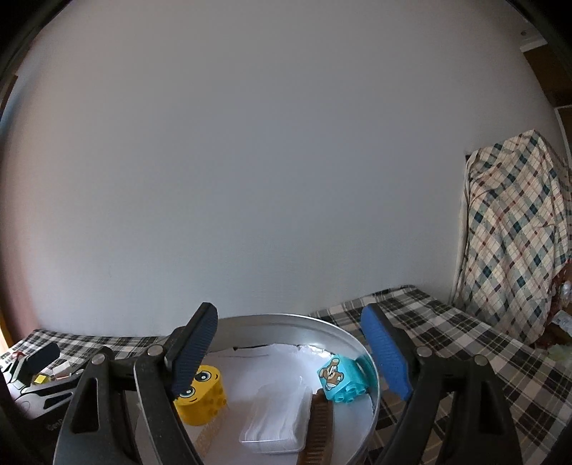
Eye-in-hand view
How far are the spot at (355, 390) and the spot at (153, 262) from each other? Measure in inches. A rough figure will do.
Roughly 15 in in a straight line.
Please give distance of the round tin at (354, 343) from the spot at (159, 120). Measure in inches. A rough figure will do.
Close to 18 in.
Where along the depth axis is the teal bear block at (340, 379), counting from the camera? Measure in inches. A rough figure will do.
Approximately 7 in.
